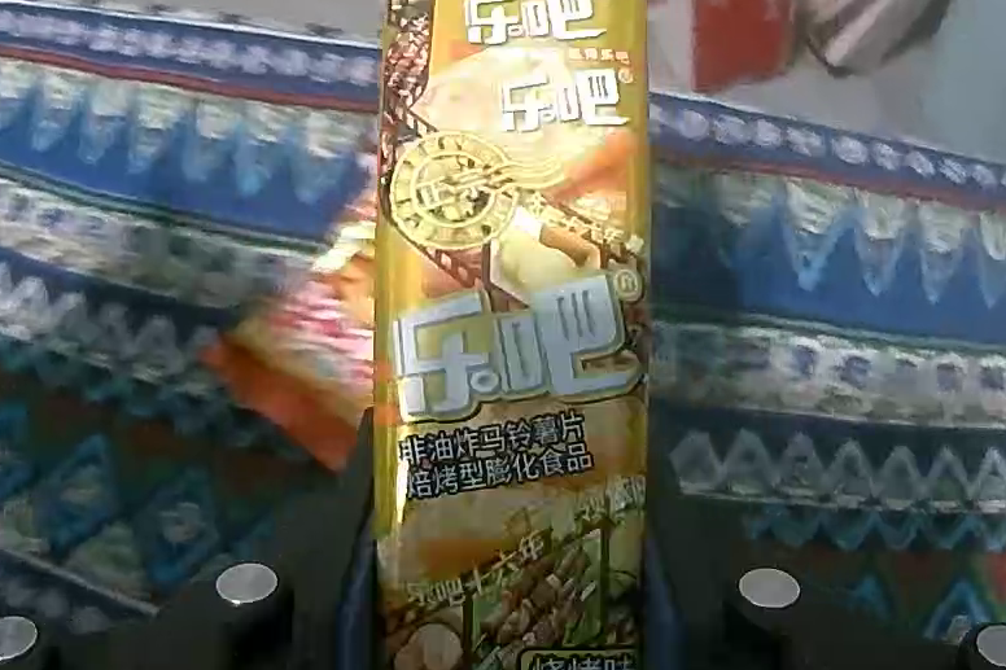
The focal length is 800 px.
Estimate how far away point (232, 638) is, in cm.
7.0
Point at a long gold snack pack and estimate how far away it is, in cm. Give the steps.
Pixel: (481, 220)
Endpoints: (378, 467), (645, 469)
Apparent span = sqrt((645 - 378)^2 + (469 - 467)^2) = 267 px
True span: about 3.2 cm
Distance = focal length * true span / apparent span = 800 * 3.2 / 267 = 9.6 cm
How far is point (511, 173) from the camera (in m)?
0.103
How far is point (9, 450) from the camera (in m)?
0.228
